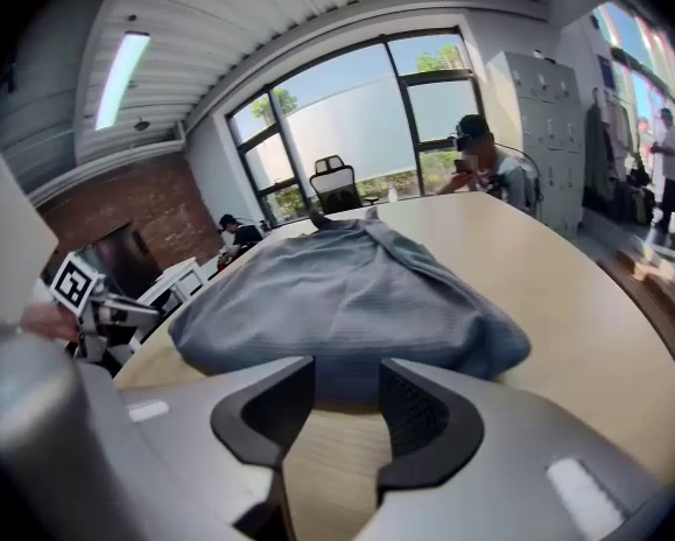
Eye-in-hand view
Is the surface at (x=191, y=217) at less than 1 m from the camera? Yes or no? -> No.
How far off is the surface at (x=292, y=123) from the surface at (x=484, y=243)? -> 2.78 m.
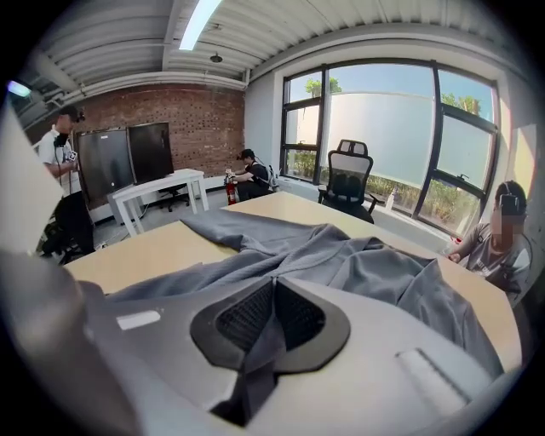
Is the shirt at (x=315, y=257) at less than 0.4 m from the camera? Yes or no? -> Yes.
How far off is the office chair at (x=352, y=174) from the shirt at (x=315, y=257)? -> 1.41 m.
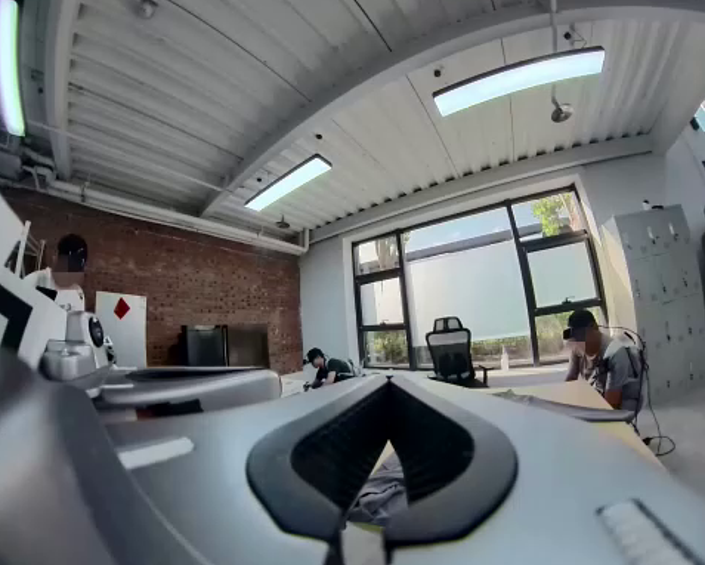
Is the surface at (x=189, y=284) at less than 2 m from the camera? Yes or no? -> No.
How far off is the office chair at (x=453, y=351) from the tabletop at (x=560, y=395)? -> 1.49 m.
